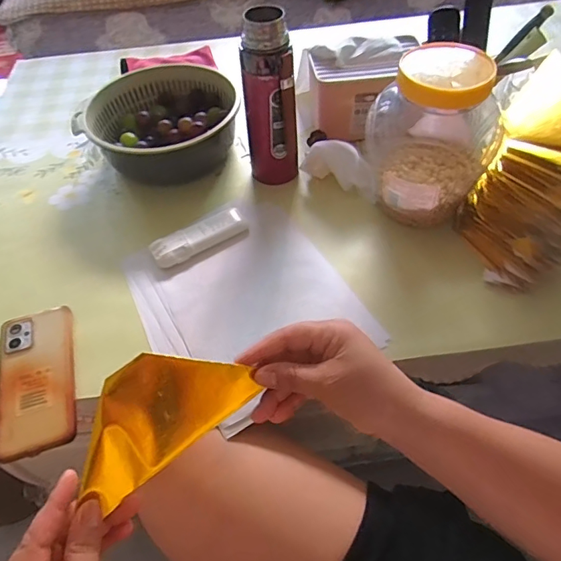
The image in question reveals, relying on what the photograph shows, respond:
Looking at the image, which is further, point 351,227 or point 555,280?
point 351,227

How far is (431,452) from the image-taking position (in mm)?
345

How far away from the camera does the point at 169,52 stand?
0.942 m

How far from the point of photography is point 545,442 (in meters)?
0.358

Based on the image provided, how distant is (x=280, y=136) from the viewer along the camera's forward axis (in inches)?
24.13

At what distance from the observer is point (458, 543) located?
1.442 feet

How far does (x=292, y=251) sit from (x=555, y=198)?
292 mm

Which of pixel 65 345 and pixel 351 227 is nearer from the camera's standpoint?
pixel 65 345

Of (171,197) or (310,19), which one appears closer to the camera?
(171,197)

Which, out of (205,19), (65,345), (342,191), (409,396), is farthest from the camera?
(205,19)

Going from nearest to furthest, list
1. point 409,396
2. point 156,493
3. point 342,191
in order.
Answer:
point 409,396 < point 156,493 < point 342,191

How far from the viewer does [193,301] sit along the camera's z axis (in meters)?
0.541

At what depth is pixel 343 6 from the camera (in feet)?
4.389

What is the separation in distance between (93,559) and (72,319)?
0.960ft

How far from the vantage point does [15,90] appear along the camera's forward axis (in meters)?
0.865

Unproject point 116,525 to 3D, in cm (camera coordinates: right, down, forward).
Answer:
(-11.6, 17.3, 32.9)

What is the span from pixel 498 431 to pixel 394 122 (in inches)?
16.19

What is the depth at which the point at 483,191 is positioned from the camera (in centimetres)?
56.5

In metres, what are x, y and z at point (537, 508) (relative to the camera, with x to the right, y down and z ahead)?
(0.187, 0.166, 0.339)

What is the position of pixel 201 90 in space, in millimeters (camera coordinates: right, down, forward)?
(-125, -303, 744)

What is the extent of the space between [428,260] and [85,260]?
442 millimetres

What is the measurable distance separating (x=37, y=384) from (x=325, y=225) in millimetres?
381

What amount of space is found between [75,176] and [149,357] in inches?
18.96
